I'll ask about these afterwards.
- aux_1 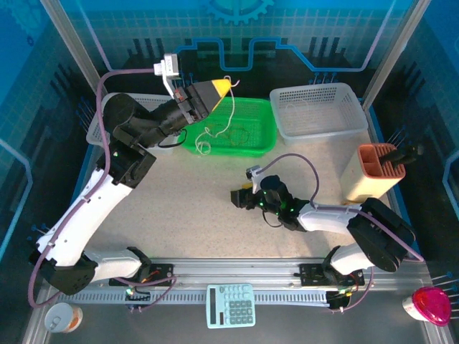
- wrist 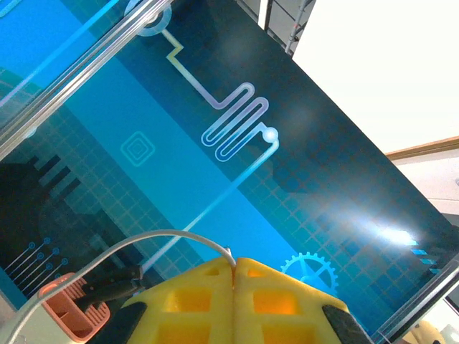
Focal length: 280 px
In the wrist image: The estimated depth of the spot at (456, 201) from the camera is 96.0 inches.
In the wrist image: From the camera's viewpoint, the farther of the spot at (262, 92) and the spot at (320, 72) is the spot at (320, 72).
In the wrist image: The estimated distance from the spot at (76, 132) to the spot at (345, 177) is 28.2 inches.
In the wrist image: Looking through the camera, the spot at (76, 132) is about 29.4 inches away.
